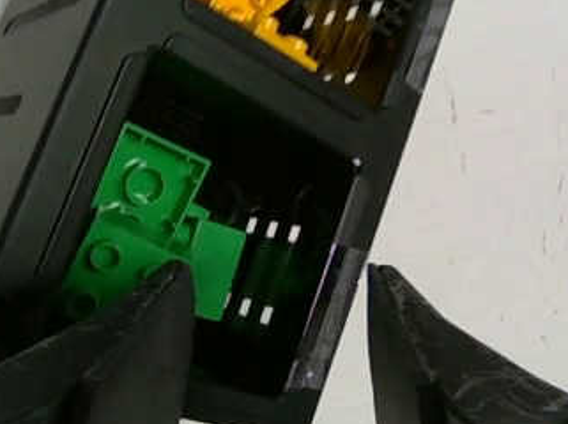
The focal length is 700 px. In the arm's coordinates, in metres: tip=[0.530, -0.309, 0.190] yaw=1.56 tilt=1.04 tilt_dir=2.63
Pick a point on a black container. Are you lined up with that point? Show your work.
Black container: at (101, 45)
Going straight down, the gripper lands at: (138, 252)
Offset right in the picture ≈ -0.025 m
Offset up in the picture ≈ 0.054 m
Picture right, in the arm's axes = (cos(yaw), sin(yaw)) = (cos(1.56), sin(1.56)) = (0.011, 1.000)
Picture up, in the arm's axes = (-sin(yaw), cos(yaw)) = (-1.000, 0.011)
Move = offset right × picture right + offset up × picture up = -0.025 × (0.011, 1.000) + 0.054 × (-1.000, 0.011) = (-0.054, -0.024) m
Target = tip + move = (0.530, -0.309) + (-0.054, -0.024) = (0.476, -0.333) m
Length of the move = √((-0.054)² + (-0.024)²) = 0.059 m
Lined up (within 0.02 m)? 0.059 ≥ 0.02, so no
